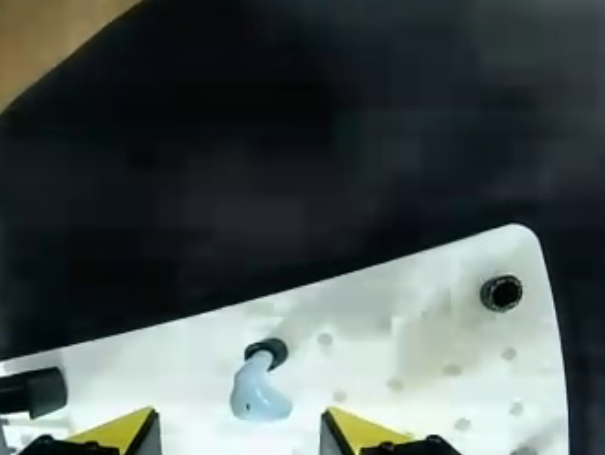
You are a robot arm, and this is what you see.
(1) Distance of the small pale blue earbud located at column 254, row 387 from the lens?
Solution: 10.0 centimeters
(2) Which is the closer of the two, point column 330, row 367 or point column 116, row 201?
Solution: Point column 330, row 367
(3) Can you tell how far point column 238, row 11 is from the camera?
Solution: 16.8 centimeters
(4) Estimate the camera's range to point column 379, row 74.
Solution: 14.4 centimeters
